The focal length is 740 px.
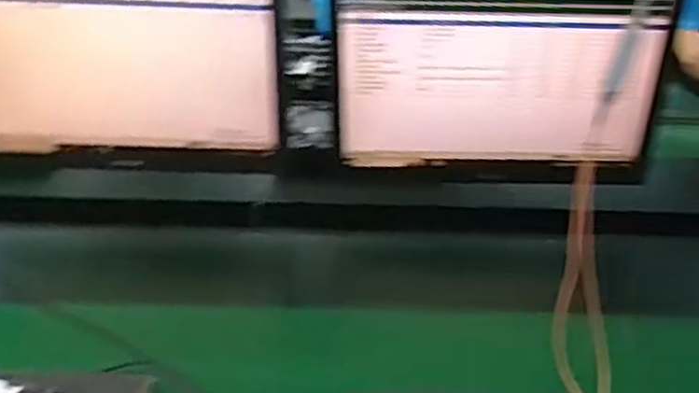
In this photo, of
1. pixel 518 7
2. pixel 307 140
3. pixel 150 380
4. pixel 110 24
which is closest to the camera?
pixel 150 380

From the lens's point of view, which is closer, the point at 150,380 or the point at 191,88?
the point at 150,380

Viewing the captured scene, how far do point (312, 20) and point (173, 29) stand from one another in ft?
0.495

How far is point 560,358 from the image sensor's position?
54.5cm

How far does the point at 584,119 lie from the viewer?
2.596 ft

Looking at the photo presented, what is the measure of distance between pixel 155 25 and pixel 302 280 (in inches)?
12.72

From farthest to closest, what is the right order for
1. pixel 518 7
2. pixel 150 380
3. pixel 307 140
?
pixel 307 140 > pixel 518 7 > pixel 150 380

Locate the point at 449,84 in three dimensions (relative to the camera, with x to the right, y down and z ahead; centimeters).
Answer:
(10.6, -11.8, 78.3)

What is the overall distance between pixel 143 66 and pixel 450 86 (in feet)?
1.085

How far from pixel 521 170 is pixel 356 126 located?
0.184 metres

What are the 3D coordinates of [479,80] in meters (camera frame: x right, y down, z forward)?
(0.138, -0.123, 0.785)

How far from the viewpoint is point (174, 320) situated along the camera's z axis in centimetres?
79.0

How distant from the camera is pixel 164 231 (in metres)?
0.874

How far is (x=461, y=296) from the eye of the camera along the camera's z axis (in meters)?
0.805

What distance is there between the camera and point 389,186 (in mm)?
862

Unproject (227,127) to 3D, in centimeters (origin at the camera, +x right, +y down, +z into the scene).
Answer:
(-13.3, -7.6, 83.4)

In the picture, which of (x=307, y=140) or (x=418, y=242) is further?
(x=307, y=140)

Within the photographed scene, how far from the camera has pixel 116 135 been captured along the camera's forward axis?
852 millimetres

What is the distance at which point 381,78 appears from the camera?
77.6 cm

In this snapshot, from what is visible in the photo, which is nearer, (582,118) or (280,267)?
(582,118)

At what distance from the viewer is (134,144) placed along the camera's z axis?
2.799 feet

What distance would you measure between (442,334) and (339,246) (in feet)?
0.542

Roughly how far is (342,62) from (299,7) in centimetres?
6.9
